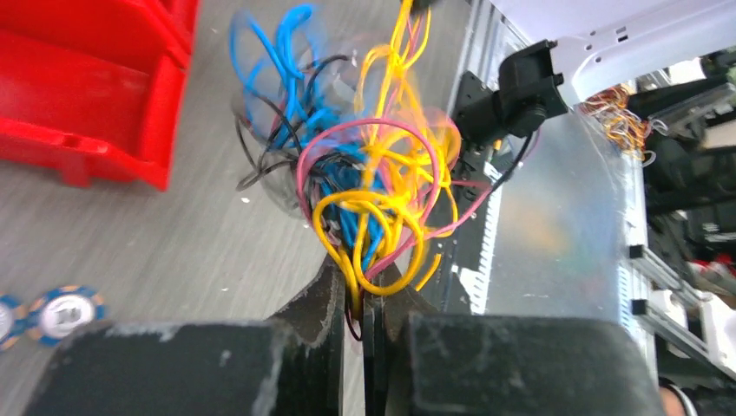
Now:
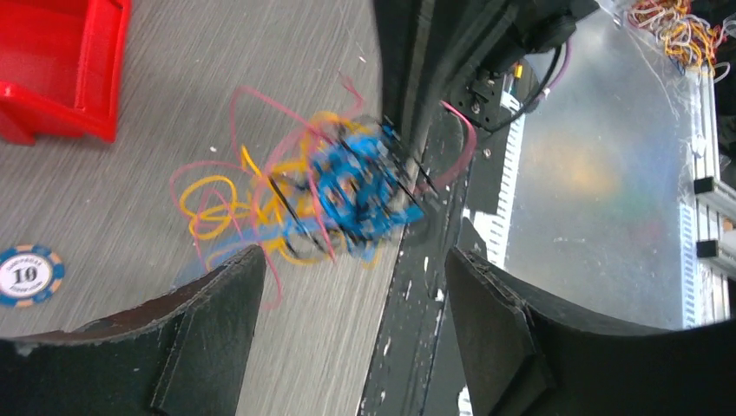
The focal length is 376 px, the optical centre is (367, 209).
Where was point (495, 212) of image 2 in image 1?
[477, 269]
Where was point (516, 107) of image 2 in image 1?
[496, 176]
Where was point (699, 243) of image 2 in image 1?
[633, 301]
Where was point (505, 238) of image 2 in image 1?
[485, 293]
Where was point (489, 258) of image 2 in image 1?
[472, 311]
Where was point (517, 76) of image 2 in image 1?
[496, 149]
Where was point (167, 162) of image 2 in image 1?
[205, 210]
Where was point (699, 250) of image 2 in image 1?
[633, 308]
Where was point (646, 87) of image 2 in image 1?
[593, 164]
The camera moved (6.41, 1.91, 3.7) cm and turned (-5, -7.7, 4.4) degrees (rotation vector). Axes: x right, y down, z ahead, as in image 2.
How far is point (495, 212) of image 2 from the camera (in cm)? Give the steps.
In image 1: (477, 269)
Lens distortion: small
Corrected for the turn = (477, 269) rotated by (5, 7.7, -4.4) degrees = (536, 227)
Shift in x = 536 - 495 = 41 px
Pixels from centre = 536 - 367 = 169 px
Depth = (focal length * move right - pixels from centre * move ahead) / shift = (376 * 6.41 - 169 * 3.7) / 41 = (2410.16 - 625.3) / 41 = 1784.86 / 41 = 43.5 cm
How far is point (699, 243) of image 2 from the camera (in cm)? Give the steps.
In image 1: (633, 301)
Lens distortion: small
Corrected for the turn = (633, 301) rotated by (5, 7.7, -4.4) degrees = (718, 251)
Shift in x = 718 - 699 = 19 px
Pixels from centre = 718 - 367 = 351 px
Depth = (focal length * move right - pixels from centre * move ahead) / shift = (376 * 6.41 - 351 * 3.7) / 19 = (2410.16 - 1298.7) / 19 = 1111.46 / 19 = 58.5 cm
